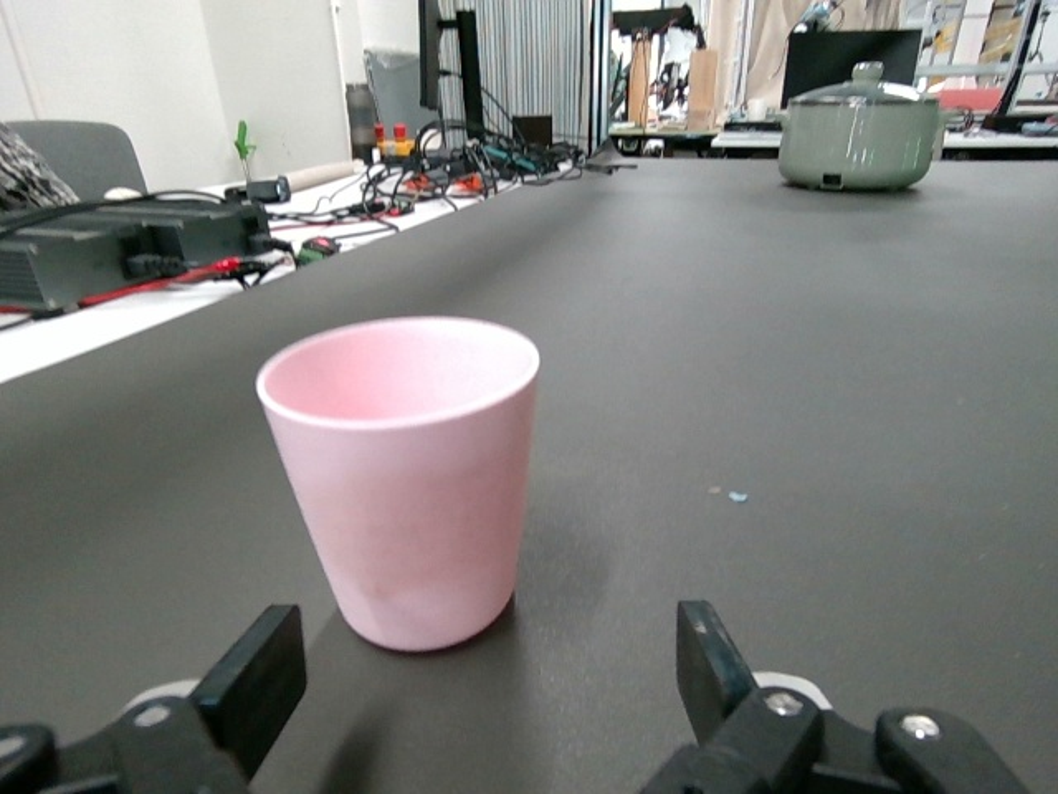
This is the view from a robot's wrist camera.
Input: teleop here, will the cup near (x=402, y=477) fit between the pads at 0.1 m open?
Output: Yes
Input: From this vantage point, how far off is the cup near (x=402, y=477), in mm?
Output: Around 152 mm
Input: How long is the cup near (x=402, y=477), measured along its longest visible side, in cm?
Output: Around 10.0 cm
